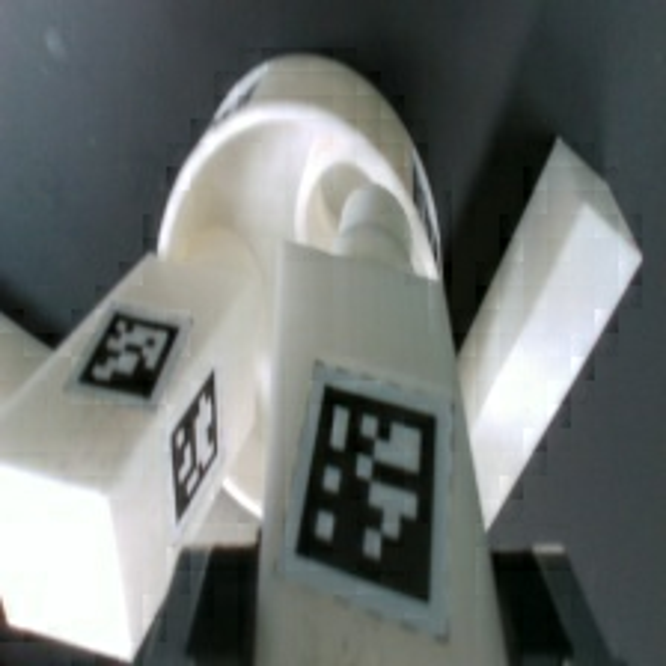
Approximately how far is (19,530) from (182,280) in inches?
2.26

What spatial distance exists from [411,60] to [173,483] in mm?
104

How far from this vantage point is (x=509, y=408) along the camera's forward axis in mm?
155

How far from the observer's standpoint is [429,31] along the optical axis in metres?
0.152

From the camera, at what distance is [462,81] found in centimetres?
15.6

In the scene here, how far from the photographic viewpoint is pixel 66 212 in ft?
0.628

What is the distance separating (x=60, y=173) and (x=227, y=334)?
93mm

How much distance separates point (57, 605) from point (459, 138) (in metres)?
0.142

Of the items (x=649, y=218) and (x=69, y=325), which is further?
(x=69, y=325)

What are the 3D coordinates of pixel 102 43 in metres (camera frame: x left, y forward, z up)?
(0.083, 0.167, 0.057)

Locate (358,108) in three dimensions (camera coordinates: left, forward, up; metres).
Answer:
(-0.006, 0.141, 0.037)

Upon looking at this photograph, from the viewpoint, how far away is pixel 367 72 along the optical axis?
0.520 ft

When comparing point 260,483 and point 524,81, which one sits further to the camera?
point 260,483

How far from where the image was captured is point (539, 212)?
15.4cm

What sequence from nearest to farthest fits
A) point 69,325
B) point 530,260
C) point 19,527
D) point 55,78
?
point 19,527 → point 530,260 → point 55,78 → point 69,325

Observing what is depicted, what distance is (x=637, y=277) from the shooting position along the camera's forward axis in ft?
0.551

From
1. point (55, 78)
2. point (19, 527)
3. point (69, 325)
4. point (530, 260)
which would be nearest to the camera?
point (19, 527)

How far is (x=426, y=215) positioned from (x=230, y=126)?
65 mm

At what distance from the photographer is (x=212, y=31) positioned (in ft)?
0.528

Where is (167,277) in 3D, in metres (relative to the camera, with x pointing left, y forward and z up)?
(0.053, 0.148, 0.009)

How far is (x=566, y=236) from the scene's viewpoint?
136 millimetres

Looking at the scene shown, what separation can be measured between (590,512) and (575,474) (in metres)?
0.015

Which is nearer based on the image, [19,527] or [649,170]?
[19,527]
